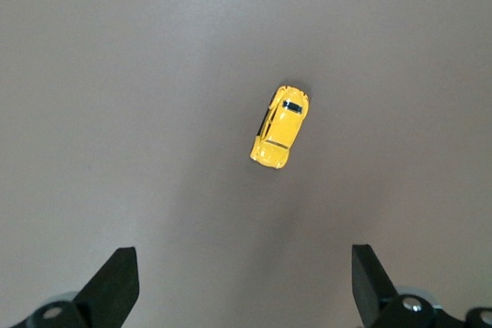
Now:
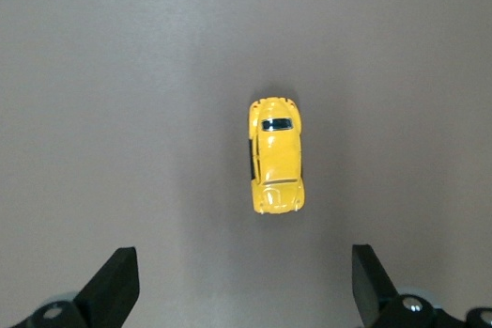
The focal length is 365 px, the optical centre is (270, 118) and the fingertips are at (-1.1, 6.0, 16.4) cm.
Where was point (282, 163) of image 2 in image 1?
[283, 132]
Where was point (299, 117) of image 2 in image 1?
[307, 108]
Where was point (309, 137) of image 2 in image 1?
[306, 125]
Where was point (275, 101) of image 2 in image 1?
[297, 91]
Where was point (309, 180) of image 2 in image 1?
[293, 153]
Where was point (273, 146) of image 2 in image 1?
[283, 119]
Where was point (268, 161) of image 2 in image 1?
[275, 127]
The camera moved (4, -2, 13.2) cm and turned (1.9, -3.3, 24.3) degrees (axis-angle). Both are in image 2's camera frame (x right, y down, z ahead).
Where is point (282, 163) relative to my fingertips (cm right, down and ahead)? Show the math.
Match in image 1: (283, 132)
Lens distortion: small
Without the rotation = (283, 132) rotated by (-1.9, 3.3, -24.3) degrees = (311, 133)
Shift in y = 133 − 163 = -30 px
Pixels from centre = 133 − 118 = 15 px
Depth = (focal length × move down − pixels from centre × move ahead) / shift = (365 × (-2) − 15 × 13.2) / (-30) = (-730 − 198) / (-30) = -928 / (-30) = 30.9 cm
Right of the camera = (x − centre x) × depth / focal length = (282 − 270) × 30.9 / 365 = 1.0 cm
Down from the camera = (y − centre y) × depth / focal length = (163 − 118) × 30.9 / 365 = 3.8 cm
Offset = (right, down, depth) − fingertips = (1.0, 3.8, 30.9) − (-1.1, 6.0, 16.4) = (2.1, -2.2, 14.5) cm
Between the fingers? no
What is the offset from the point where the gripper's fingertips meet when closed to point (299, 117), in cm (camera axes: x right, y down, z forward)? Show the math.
Match in image 1: (307, 108)
Lens distortion: small
Without the rotation = (307, 108) rotated by (-1.9, 3.3, -24.3) degrees = (323, 101)
Shift in x = 323 − 299 = 24 px
Pixels from centre = 323 − 270 = 53 px
Depth = (focal length × move right − pixels from centre × move ahead) / shift = (365 × 4 − 53 × 13.2) / 24 = (1460 − 699.6) / 24 = 760.4 / 24 = 31.7 cm
Right of the camera = (x − centre x) × depth / focal length = (299 − 270) × 31.7 / 365 = 2.5 cm
Down from the camera = (y − centre y) × depth / focal length = (117 − 118) × 31.7 / 365 = -0.1 cm
Offset = (right, down, depth) − fingertips = (2.5, -0.1, 31.7) − (-1.1, 6.0, 16.4) = (3.6, -6.1, 15.3) cm
Between the fingers? no
